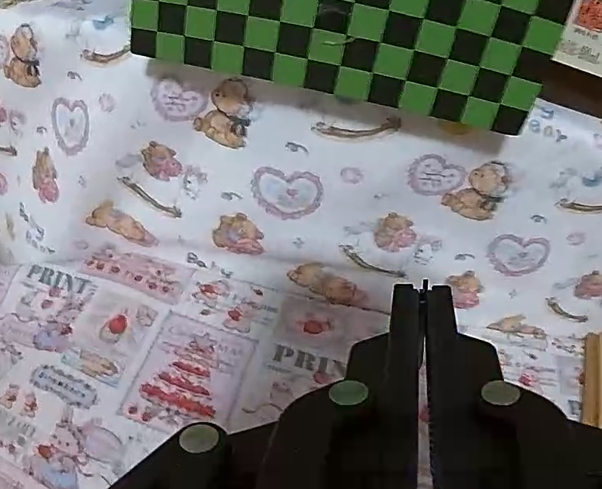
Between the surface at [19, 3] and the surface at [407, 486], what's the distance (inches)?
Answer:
11.7
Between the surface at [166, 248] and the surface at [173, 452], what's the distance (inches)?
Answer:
8.9
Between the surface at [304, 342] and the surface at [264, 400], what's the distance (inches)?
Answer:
1.8
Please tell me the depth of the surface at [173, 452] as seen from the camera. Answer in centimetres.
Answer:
7.4
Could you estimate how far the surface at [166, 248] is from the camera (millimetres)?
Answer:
290
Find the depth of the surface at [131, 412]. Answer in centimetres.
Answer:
22.1
